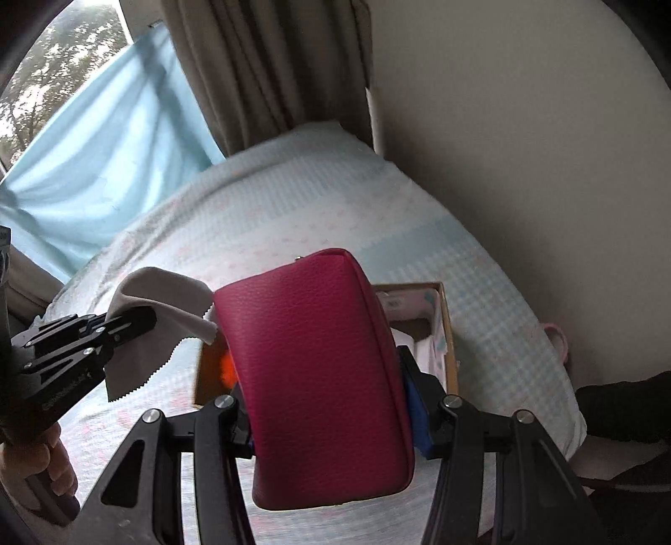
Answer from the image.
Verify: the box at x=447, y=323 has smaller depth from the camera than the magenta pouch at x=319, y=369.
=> no
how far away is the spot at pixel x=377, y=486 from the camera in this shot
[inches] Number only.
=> 2.8
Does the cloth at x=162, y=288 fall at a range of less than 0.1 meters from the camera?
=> no
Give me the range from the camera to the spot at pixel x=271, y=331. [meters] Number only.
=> 0.089
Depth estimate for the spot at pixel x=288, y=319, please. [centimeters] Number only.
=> 9.1
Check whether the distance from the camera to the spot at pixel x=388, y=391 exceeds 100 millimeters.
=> no
